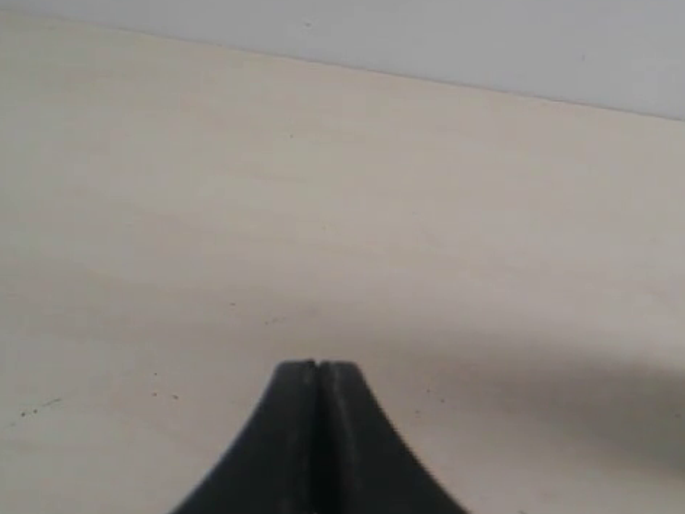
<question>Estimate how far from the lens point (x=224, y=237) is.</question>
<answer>431 mm.</answer>
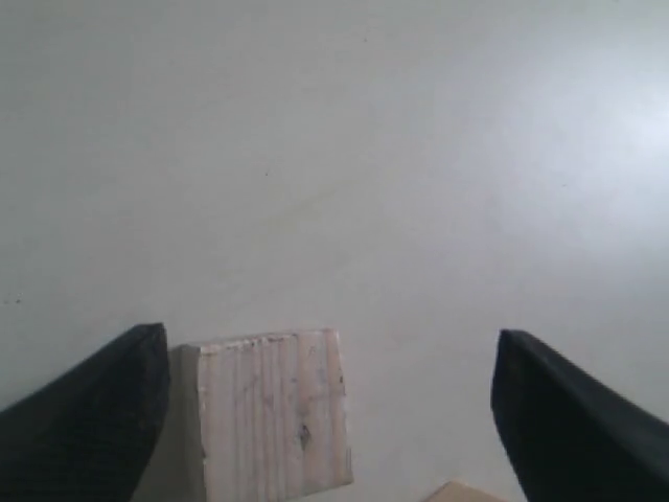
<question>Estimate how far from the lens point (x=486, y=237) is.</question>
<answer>285 mm.</answer>
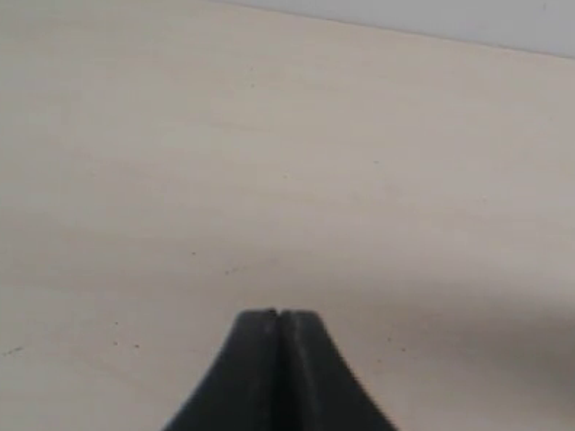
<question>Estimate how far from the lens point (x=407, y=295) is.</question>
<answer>389 mm.</answer>
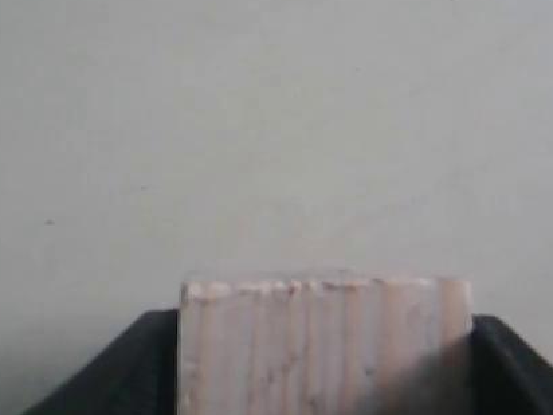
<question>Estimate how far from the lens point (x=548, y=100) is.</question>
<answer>198 mm.</answer>
